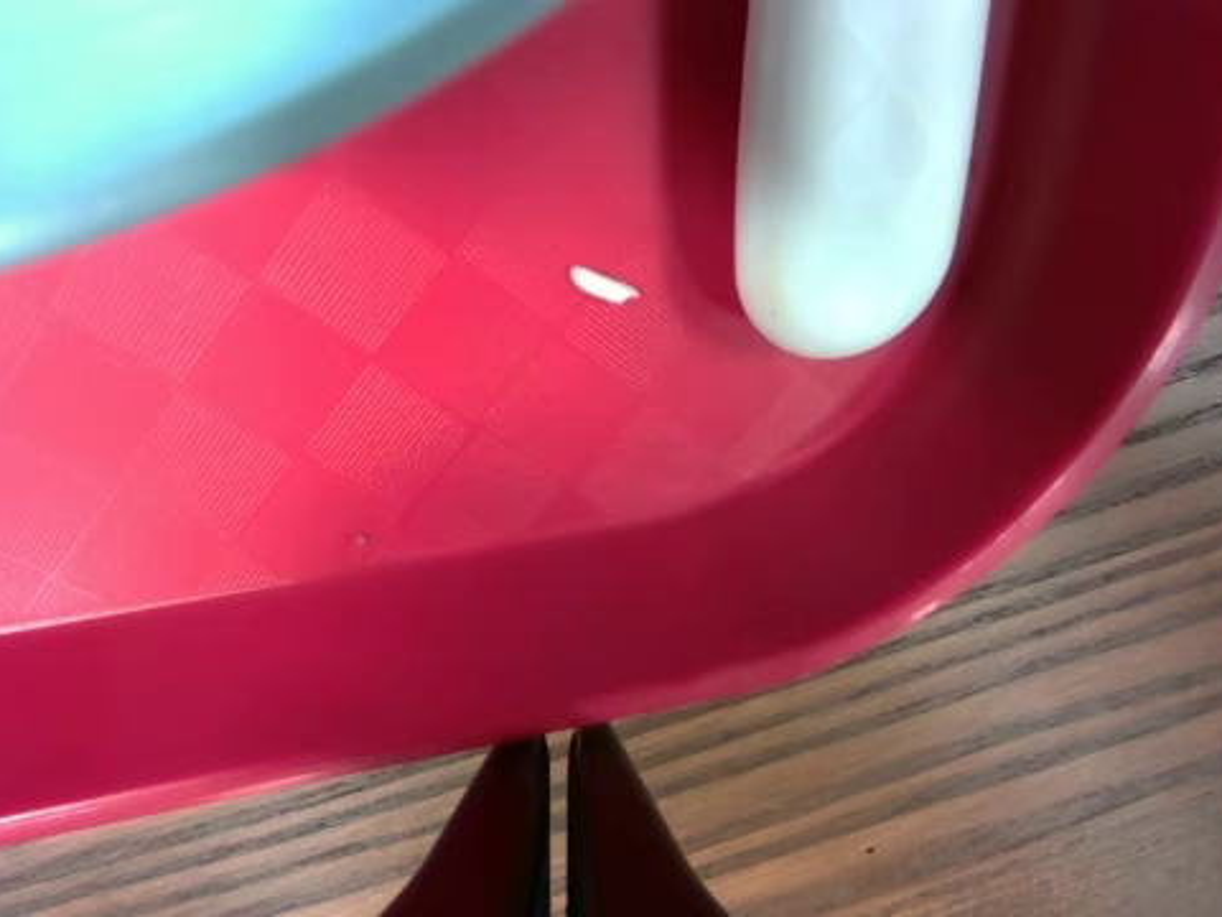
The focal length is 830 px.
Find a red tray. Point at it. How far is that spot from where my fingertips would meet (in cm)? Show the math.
Where the fingertips would meet: pixel (558, 753), depth ≈ 9.5 cm
Red tray: pixel (255, 505), depth ≈ 8.9 cm
Ahead = object depth - fingertip depth = 8.9 - 9.5 = -0.6 cm
Right of the fingertips ≈ -3.3 cm
Down from the fingertips ≈ -2.9 cm
Straight-line distance = sqrt(ahead^2 + right^2 + down^2) = sqrt((-0.6)^2 + (-3.3)^2 + (-2.9)^2) = 4.4 cm
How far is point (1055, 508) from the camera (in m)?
0.083
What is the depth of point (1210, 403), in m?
0.108
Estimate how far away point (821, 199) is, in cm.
7.4
